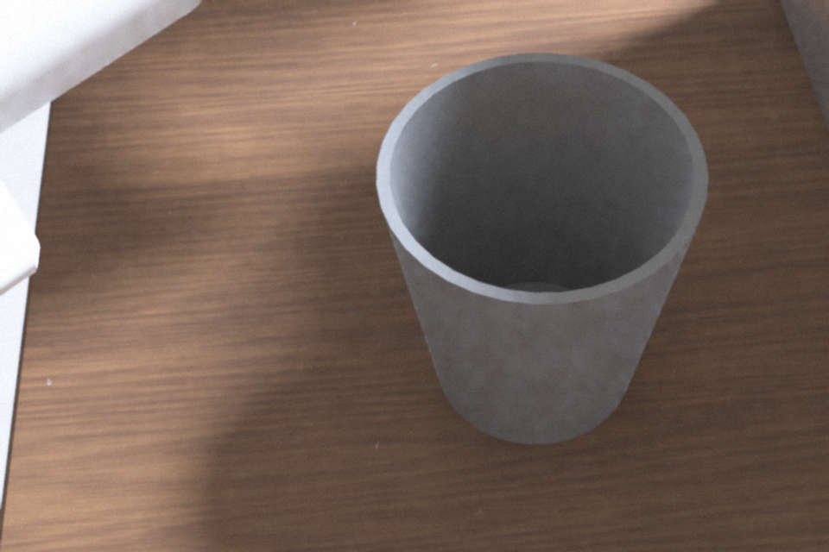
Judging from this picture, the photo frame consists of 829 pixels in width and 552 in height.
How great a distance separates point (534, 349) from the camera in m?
0.33

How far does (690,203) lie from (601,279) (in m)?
0.07

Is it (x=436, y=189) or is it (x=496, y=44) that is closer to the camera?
(x=436, y=189)

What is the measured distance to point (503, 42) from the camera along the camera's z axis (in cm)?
46.8

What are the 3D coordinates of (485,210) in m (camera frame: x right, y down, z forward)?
(0.019, -0.017, 0.383)

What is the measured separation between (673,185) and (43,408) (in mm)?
179

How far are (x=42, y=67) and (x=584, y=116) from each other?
134 millimetres

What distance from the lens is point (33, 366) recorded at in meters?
0.40

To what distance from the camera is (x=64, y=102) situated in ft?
1.51

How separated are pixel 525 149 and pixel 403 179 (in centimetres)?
4.1

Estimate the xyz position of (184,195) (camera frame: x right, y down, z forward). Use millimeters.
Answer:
(-69, -24, 436)

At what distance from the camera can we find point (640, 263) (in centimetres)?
37.1

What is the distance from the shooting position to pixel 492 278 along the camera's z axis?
0.40 meters

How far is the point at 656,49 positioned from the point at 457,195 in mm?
124

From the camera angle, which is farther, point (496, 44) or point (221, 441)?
point (496, 44)

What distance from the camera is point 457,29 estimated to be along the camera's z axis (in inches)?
18.61

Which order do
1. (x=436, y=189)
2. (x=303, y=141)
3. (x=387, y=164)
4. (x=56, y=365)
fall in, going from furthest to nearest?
(x=303, y=141) > (x=56, y=365) > (x=436, y=189) > (x=387, y=164)

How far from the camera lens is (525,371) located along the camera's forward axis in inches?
13.36

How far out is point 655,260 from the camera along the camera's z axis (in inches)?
12.36

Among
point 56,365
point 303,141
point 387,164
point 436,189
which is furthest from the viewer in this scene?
point 303,141

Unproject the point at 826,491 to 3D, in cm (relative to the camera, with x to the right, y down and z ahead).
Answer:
(10.5, 5.5, 36.7)

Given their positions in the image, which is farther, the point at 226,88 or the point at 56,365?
the point at 226,88

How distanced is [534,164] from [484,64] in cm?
3.5
